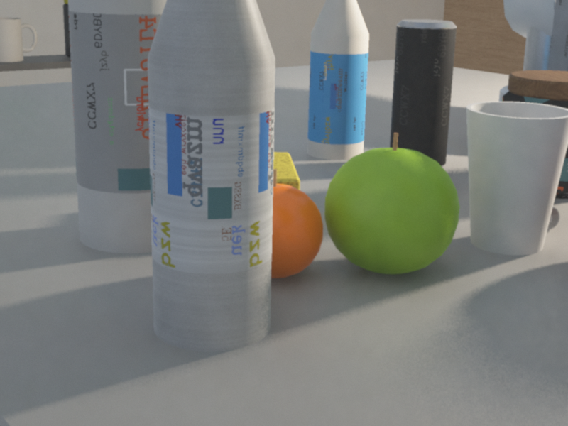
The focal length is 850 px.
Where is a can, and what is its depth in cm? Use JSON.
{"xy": [423, 86], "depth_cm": 75.3}
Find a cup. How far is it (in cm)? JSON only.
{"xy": [513, 172], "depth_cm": 53.8}
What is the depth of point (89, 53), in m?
0.515
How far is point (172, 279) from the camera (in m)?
0.407
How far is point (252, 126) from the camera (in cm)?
38.8
